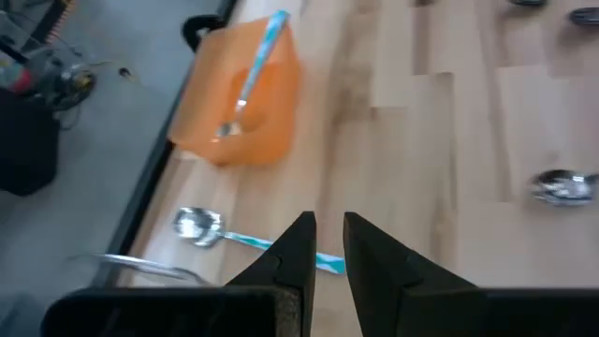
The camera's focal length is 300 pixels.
**Question:** lateral delta fingertips to the orange bin at [258, 146]
a: left: 58 mm
b: right: 58 mm
**Answer:** a: left: 58 mm

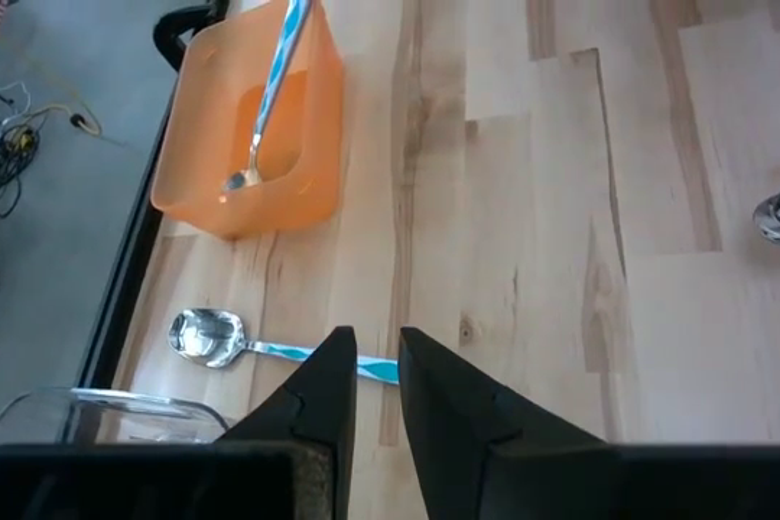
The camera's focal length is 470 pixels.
**Question:** lateral delta fingertips to the orange bin at [288, 202]
a: left: 43 mm
b: right: 43 mm
**Answer:** a: left: 43 mm

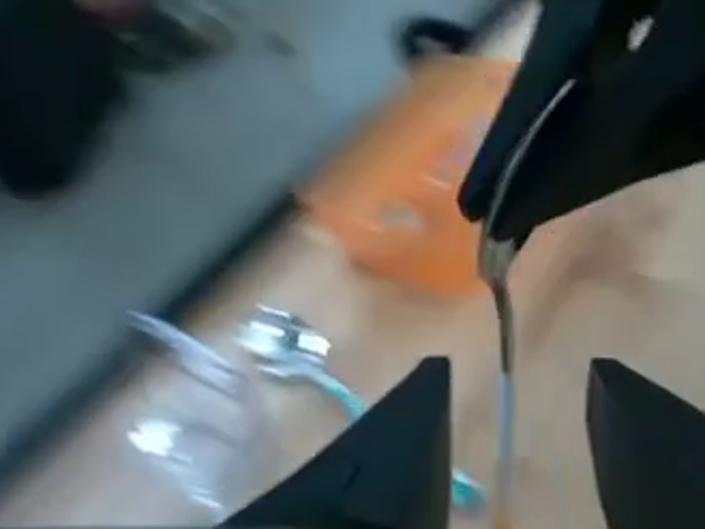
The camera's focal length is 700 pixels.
**Question:** lateral delta fingertips to the spoon at [288, 348]
a: left: 122 mm
b: right: 122 mm
**Answer:** a: left: 122 mm

